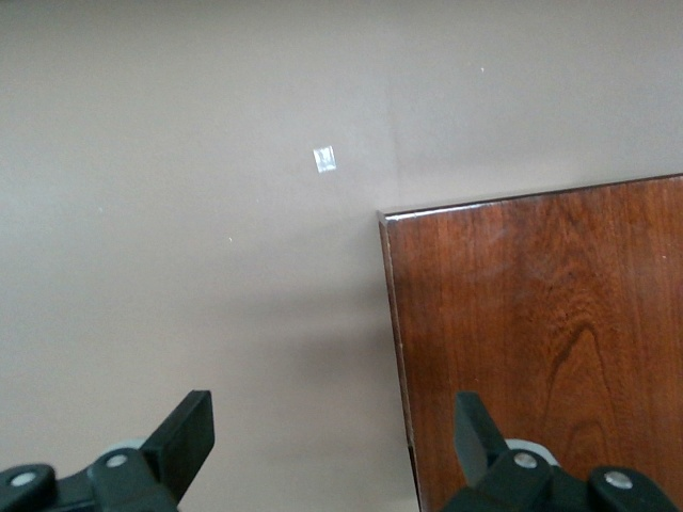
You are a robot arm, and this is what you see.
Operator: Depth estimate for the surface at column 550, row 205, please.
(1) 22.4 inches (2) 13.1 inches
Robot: (2)
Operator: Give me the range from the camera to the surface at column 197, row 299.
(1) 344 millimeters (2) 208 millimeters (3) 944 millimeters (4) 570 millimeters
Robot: (4)
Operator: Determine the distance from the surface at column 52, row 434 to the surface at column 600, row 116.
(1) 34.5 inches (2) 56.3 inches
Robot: (1)
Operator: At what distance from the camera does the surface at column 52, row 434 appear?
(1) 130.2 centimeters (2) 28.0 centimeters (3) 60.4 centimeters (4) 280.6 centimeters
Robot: (3)
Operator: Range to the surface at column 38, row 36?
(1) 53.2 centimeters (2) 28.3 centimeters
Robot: (1)
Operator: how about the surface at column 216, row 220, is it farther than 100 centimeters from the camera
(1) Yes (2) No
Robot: (2)
